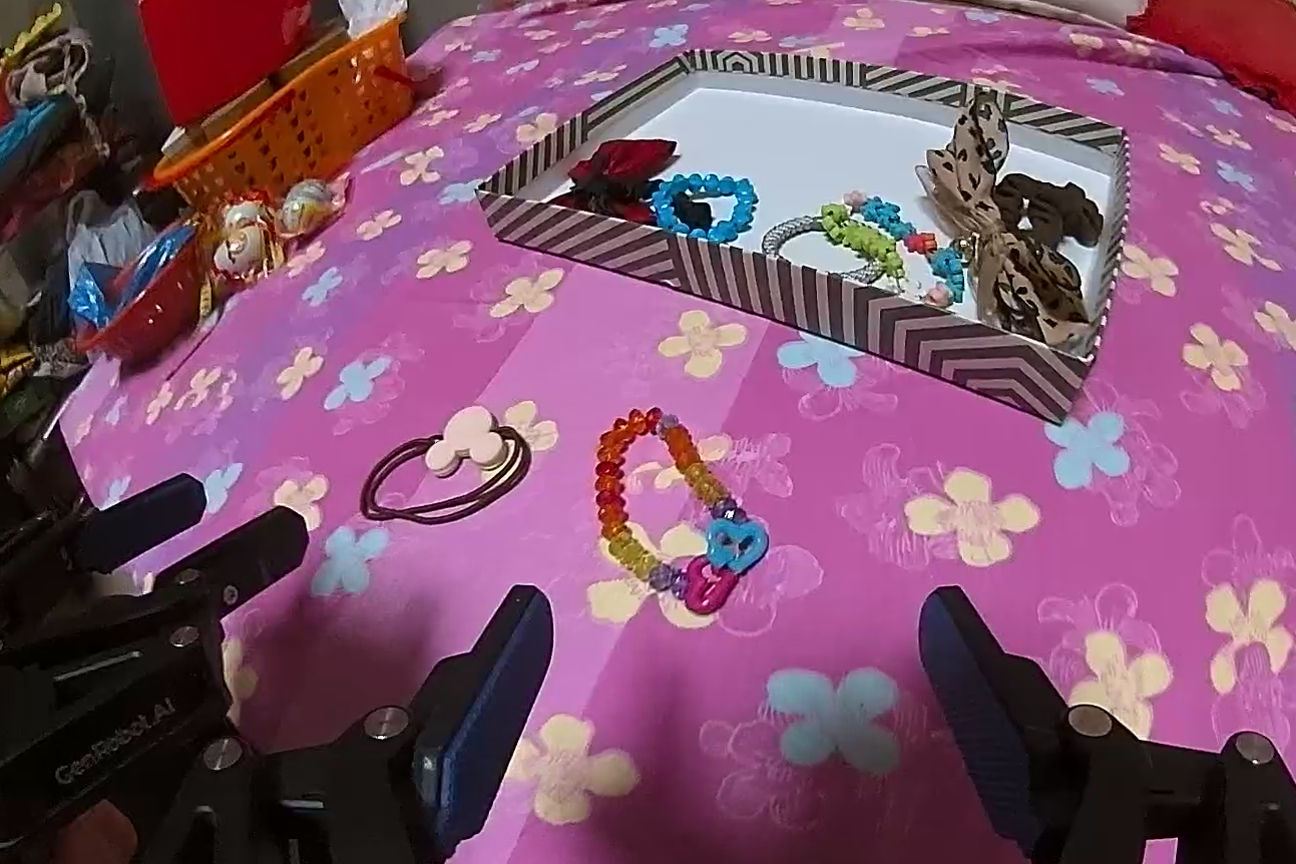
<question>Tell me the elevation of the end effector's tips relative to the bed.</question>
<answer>2.5 in</answer>
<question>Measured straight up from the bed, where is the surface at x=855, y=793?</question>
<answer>0.0 in</answer>
